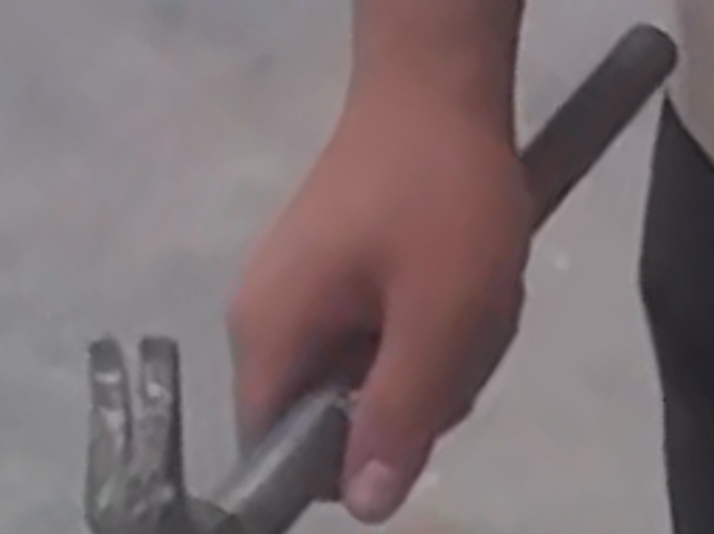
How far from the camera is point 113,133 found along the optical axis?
227.3 centimetres

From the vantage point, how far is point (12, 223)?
7.085 ft

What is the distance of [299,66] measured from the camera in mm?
2351

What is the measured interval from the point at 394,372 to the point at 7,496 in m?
1.346

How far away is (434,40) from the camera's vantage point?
1.660 feet

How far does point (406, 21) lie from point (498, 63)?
31 millimetres

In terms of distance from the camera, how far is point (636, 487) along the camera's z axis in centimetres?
152.7

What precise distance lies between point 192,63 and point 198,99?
0.180ft

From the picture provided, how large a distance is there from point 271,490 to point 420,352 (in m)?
0.056

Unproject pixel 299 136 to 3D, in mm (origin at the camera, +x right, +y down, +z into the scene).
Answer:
(-75, -170, 2318)

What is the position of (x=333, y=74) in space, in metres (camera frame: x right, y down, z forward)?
(-0.031, -0.254, 2.345)

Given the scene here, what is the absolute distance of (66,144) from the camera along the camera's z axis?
230.1cm

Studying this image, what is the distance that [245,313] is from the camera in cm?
50.4

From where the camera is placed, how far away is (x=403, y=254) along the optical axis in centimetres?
49.2

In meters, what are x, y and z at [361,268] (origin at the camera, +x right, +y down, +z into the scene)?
(0.001, 0.000, 0.491)

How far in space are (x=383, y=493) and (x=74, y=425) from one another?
4.639 feet

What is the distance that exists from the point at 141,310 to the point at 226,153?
0.874ft

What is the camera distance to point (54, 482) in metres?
1.778
